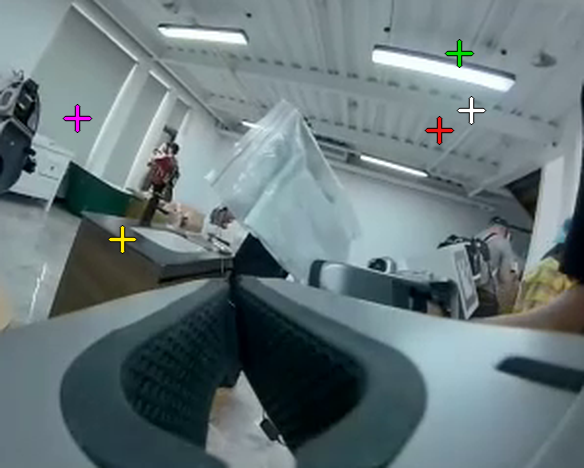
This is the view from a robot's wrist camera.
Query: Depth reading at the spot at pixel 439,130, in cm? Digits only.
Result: 389
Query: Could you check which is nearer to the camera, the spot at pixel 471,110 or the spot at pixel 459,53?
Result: spot at pixel 459,53
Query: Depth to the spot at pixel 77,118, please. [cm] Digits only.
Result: 322
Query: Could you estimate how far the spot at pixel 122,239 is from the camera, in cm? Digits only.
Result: 102
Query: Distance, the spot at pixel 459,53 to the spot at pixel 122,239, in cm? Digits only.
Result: 297
